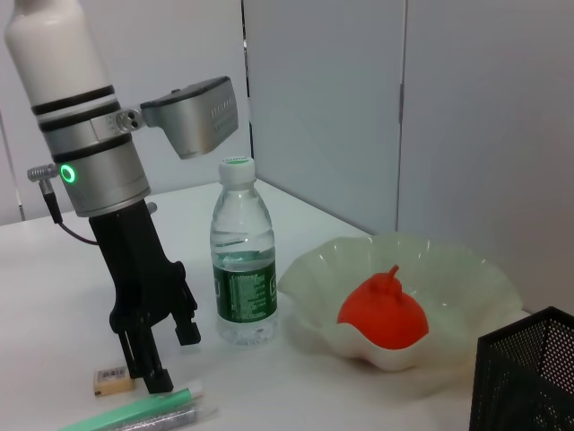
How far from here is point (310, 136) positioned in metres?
0.849

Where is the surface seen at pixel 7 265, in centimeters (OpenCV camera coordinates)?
(-36.8, 6.2, 70.8)

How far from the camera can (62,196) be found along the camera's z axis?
0.890 m

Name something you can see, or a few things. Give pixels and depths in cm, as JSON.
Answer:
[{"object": "bottle", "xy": [243, 257], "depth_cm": 48.9}]

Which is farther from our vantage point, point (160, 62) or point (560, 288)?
point (160, 62)

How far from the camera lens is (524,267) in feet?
1.829

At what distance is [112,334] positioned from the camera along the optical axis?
1.809ft

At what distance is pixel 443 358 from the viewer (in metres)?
0.468

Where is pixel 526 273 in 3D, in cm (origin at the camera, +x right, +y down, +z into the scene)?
(23.8, 5.7, 55.7)

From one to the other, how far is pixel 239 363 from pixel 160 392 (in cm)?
8.6

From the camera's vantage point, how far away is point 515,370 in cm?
31.5

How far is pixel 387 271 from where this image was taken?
1.974ft

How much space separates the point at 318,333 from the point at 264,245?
0.307ft

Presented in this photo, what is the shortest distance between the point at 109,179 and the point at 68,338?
0.239m

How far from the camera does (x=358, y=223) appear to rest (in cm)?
79.1

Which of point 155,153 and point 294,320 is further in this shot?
point 155,153

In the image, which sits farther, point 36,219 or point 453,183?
point 36,219

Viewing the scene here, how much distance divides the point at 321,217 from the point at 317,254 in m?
0.256
